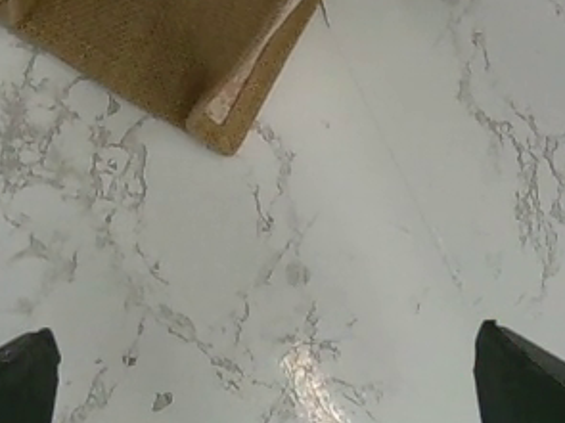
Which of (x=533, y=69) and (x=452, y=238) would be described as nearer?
(x=452, y=238)

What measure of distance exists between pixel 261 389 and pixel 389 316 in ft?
0.258

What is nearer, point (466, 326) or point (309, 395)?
point (309, 395)

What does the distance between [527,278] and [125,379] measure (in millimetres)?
225

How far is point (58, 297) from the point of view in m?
0.355

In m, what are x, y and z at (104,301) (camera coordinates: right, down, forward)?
(-0.086, 0.044, 0.359)

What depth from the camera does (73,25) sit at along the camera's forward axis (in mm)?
370

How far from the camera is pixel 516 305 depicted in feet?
1.350

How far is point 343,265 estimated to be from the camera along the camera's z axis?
39.3cm

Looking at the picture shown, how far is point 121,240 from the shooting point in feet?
1.210

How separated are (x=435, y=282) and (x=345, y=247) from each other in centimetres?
5.3

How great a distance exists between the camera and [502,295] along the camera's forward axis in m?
0.411

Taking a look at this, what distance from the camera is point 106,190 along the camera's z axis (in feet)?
1.224

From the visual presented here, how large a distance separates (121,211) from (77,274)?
38mm

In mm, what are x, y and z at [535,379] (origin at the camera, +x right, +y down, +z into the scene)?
(39, 26, 114)

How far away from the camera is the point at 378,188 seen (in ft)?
1.341

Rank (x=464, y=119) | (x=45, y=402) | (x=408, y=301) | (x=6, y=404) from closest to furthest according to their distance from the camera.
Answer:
(x=6, y=404)
(x=45, y=402)
(x=408, y=301)
(x=464, y=119)

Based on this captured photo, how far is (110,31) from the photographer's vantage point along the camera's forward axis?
36.5cm

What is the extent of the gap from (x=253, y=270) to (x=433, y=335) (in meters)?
0.102

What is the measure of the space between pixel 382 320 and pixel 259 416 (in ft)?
0.267

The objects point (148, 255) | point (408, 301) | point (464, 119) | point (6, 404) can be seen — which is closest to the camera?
point (6, 404)

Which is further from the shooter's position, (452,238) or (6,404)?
(452,238)

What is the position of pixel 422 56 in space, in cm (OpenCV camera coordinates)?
(8.0, -8.8, 43.6)
